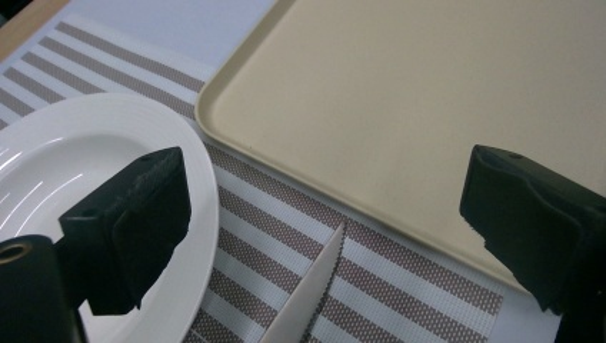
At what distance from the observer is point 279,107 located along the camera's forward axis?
0.771ft

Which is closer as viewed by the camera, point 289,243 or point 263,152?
point 289,243

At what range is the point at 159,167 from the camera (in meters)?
0.08

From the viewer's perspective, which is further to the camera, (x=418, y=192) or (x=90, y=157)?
(x=90, y=157)

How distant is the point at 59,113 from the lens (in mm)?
225

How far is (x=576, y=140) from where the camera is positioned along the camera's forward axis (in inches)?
7.49

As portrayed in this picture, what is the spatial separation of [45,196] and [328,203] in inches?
7.95

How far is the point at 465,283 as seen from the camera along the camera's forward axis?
166 millimetres

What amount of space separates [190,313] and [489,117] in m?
0.22

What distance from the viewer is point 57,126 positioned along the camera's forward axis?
223 mm

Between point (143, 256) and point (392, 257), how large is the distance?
0.14 meters

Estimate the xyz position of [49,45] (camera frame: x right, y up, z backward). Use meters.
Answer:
(-0.259, 0.130, -0.314)

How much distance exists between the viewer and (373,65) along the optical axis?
9.50 inches

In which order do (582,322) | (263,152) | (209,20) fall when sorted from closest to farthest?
1. (582,322)
2. (263,152)
3. (209,20)

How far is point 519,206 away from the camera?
0.239ft

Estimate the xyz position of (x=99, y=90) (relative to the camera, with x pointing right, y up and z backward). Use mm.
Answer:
(-182, 72, -275)

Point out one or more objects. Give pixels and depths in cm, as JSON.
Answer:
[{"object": "knife", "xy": [308, 293], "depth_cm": 16.7}]

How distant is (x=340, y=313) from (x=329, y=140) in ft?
0.36
